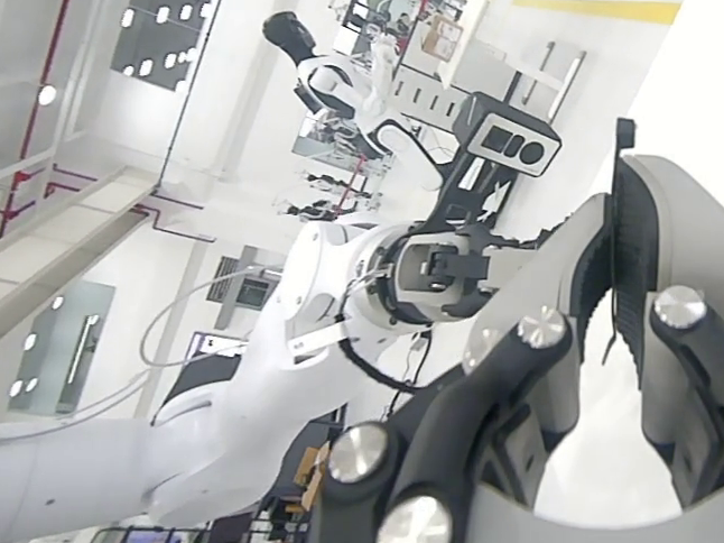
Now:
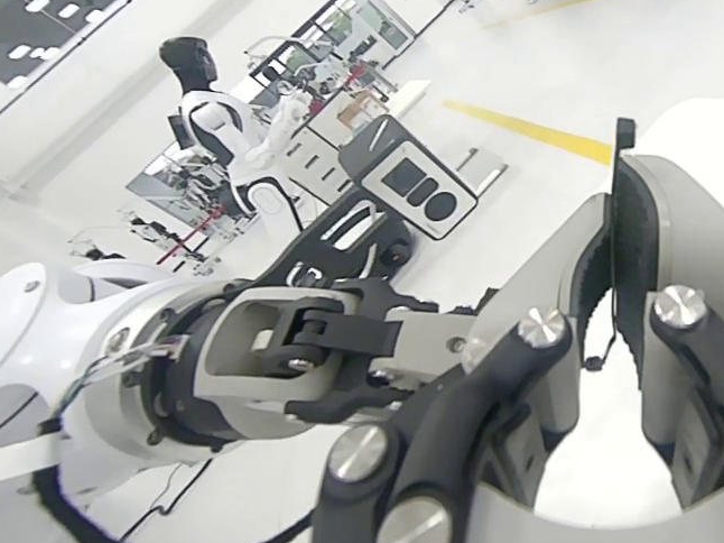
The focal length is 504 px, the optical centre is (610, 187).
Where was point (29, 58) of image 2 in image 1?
[179, 64]
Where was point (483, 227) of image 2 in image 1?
[579, 116]
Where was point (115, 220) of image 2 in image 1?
[296, 180]
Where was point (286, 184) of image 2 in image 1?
[403, 121]
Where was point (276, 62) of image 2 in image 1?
[358, 6]
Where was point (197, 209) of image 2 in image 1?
[349, 156]
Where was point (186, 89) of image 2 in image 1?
[296, 61]
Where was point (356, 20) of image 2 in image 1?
out of view
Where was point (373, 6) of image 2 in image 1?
out of view
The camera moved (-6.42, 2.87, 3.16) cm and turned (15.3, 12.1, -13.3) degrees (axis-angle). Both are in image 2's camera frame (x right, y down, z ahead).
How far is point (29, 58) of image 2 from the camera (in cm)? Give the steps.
Same point in image 1: (179, 64)
Lens distortion: small
With the camera's turn undone = (179, 64) rotated by (-15.3, -12.1, 13.3) degrees = (25, 64)
Shift in y = 64 - 58 = 6 px, too small to triangulate
Estimated depth: about 495.4 cm
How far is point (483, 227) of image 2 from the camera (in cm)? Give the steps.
Same point in image 1: (579, 116)
Lens distortion: small
With the camera's turn undone = (579, 116) rotated by (-15.3, -12.1, 13.3) degrees = (472, 232)
Shift in x = 472 - 483 = -11 px
Pixels from centre = 472 - 610 = -138 px
Depth = (focal length * move right - pixels from centre * move ahead) / shift = (504 * (-6.42) - (-138) * 3.16) / (-11) = (-3235.68 - (-436.08)) / (-11) = -2799.6 / (-11) = 254.5 cm
